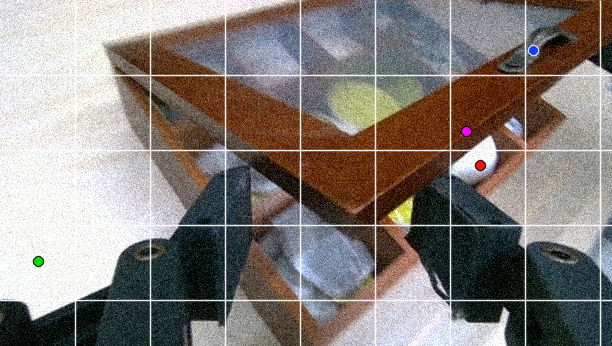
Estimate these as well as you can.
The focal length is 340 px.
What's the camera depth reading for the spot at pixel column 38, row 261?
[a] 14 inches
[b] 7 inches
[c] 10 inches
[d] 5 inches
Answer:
b
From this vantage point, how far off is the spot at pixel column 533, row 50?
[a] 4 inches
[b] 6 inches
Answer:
b
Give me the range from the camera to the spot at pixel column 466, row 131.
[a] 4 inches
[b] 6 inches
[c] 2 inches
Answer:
a
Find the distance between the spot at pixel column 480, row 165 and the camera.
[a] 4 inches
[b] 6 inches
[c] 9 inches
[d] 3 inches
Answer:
c
